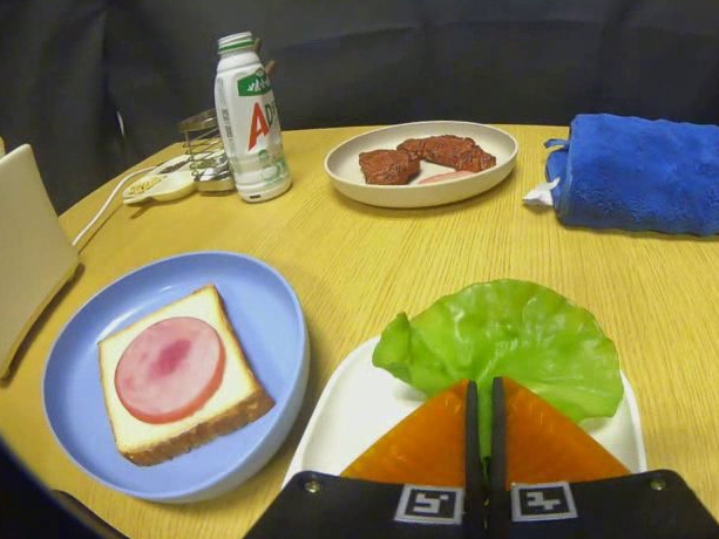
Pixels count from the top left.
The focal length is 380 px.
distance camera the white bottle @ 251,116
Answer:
Estimated at 366 millimetres.
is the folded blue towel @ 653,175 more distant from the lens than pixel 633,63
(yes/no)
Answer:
no
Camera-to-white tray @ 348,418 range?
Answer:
Its depth is about 177 millimetres.
